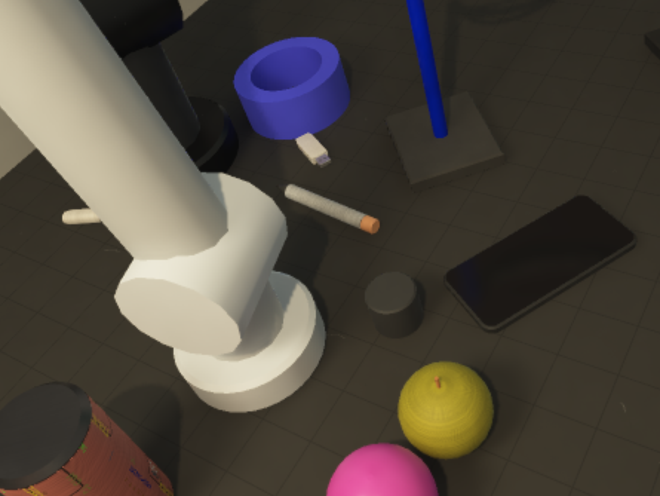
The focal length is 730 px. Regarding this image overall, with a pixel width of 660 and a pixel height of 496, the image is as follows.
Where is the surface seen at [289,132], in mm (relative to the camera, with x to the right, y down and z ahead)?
(-40, -116, 745)

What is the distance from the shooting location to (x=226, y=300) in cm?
45.7

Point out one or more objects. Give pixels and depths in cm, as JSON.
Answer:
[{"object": "phone", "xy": [537, 263], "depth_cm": 55.4}, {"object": "marker", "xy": [330, 208], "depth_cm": 65.0}, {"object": "USB stick", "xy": [313, 150], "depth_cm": 71.7}, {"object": "can", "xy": [76, 472], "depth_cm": 42.2}]

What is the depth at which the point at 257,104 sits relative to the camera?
730 mm

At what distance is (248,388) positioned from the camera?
1.710 feet

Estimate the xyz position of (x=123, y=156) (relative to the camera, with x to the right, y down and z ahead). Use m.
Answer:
(-0.111, -0.050, 0.410)

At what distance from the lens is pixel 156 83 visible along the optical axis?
2.214ft

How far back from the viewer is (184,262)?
17.95 inches

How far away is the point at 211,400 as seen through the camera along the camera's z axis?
0.541m

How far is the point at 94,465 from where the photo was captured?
432 mm

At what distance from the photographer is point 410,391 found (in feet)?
1.512
